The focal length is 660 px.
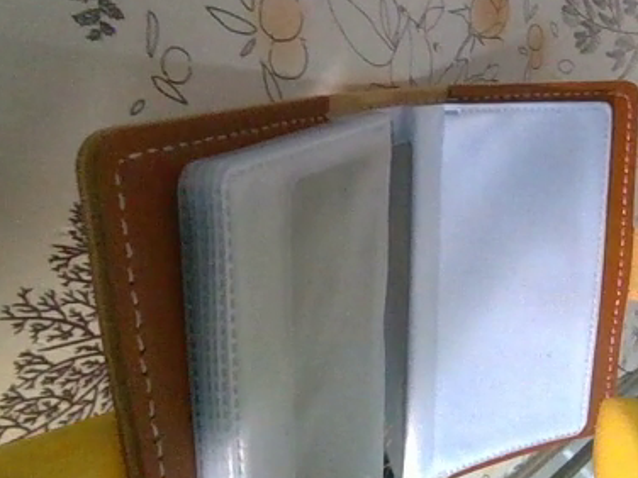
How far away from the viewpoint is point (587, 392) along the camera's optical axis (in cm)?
17.4

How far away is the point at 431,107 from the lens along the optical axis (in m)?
0.140

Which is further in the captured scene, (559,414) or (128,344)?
(559,414)

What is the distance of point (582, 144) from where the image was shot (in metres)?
0.156

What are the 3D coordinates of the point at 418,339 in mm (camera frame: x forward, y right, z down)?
(150, 23, 23)

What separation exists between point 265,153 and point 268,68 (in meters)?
0.038

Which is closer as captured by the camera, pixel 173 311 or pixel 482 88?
pixel 173 311

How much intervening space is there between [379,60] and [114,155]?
0.080 meters

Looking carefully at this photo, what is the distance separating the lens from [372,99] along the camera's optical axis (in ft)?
0.442

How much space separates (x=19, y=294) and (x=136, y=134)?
0.035 meters

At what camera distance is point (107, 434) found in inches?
3.39

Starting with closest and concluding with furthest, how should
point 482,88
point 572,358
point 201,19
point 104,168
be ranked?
point 104,168, point 201,19, point 482,88, point 572,358

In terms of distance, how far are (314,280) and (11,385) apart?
47 mm

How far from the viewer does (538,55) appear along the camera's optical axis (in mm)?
191

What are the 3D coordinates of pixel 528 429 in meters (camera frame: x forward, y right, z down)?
(0.172, 0.055, 0.050)

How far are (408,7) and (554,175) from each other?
0.053m

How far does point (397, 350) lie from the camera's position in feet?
0.487

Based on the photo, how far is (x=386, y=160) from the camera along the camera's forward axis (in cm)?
12.0

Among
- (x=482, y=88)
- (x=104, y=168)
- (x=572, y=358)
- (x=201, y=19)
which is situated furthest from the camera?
(x=572, y=358)

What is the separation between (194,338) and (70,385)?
1.25 inches

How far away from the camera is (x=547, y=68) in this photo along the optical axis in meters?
0.196

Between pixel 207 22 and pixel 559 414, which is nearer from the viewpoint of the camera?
pixel 207 22

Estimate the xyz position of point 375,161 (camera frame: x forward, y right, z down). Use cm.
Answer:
(11.7, 1.0, -1.4)
